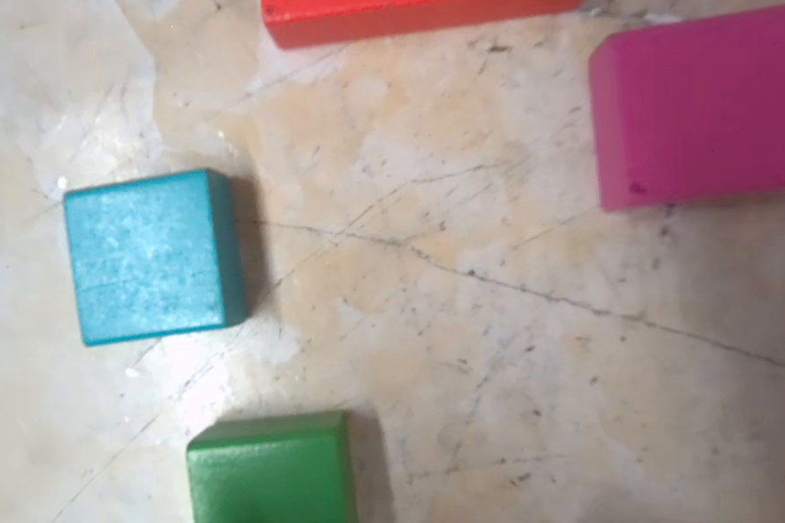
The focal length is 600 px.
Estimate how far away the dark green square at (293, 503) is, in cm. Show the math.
True span ≈ 3.2 cm
Opposite edges: (192, 513), (356, 497)
Span in pixels = √((356 - 192)² + (513 - 497)²) = 165 px
Distance from the camera = focal length · true span / span in pixels = 600 · 3.2 / 165 = 11.6 cm
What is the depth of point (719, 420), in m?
0.119
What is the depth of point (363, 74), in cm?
12.6
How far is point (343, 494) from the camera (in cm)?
11.5
